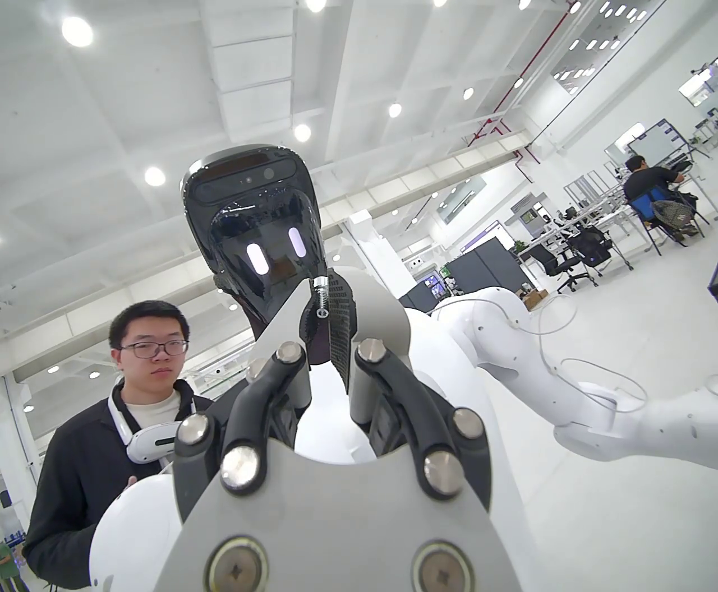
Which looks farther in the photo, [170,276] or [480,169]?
[480,169]

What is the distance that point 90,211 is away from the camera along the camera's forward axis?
3433mm

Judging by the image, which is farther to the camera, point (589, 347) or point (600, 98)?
point (600, 98)

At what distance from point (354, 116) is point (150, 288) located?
4385 millimetres

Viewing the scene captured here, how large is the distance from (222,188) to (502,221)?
23.498ft

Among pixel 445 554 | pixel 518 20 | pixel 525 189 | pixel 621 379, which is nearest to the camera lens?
pixel 445 554

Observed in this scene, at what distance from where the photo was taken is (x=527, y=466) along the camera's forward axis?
1.589 metres

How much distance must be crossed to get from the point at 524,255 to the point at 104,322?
6706 mm

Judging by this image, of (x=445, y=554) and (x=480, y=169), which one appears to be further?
(x=480, y=169)

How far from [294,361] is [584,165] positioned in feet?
25.072

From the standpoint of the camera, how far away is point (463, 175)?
6217 mm

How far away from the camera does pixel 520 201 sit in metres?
6.052

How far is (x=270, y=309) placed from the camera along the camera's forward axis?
1.098 ft

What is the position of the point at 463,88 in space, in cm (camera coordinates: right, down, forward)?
(224.3, -367.9, 471.3)

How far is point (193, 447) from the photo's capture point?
0.065 metres

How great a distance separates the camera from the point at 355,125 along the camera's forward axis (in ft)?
14.365

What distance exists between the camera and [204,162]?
274mm

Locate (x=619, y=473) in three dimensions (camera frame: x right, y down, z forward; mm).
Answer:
(1363, 908, 1145)

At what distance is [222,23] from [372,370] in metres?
3.803

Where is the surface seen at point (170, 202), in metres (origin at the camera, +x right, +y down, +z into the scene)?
(-2.529, -1.260, 3.932)

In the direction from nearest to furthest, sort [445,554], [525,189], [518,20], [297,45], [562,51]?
[445,554]
[297,45]
[518,20]
[562,51]
[525,189]

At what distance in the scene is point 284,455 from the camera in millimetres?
61

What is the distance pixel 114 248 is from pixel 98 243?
0.661ft
